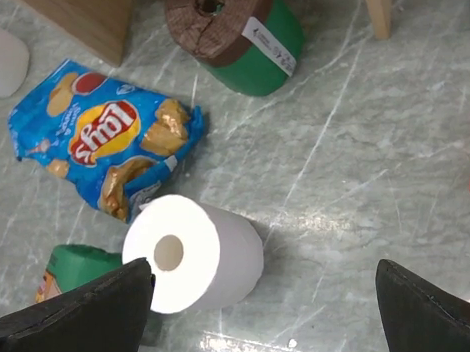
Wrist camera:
- Which horizontal direction does the white paper towel roll at <201, 248> take toward the blue chip bag at <114, 137> in this image, right or left?
(A) right
(B) left
- B
- Looking at this image, is the white paper towel roll at <201, 248> narrow enough for a gripper whose fingers open to 10 in?
(A) Yes
(B) No
- A
- Relative to the photo, should the blue chip bag at <114, 137> be pushed down or up so it arrives at the white paper towel roll at <201, 248>?
(A) up
(B) down
- B
